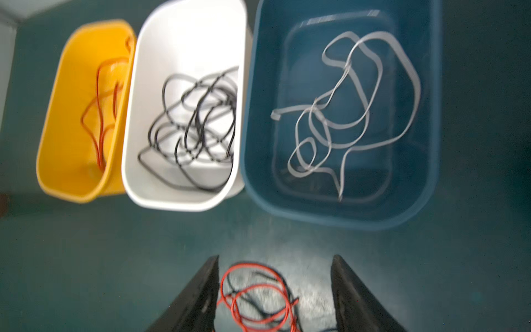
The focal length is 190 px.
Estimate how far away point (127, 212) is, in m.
0.308
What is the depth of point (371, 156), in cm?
20.8
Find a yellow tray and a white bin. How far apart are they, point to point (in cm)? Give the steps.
Yellow tray: at (70, 176), depth: about 30.8 cm
White bin: at (196, 37), depth: about 28.2 cm
Offset in the image plane: about 29.6 cm
Depth offset = 30.8 - 28.2 = 2.6 cm
Distance = sqrt(offset in the image plane^2 + depth offset^2) = sqrt(29.6^2 + 2.6^2) = 29.7 cm
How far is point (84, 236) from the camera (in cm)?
33.1
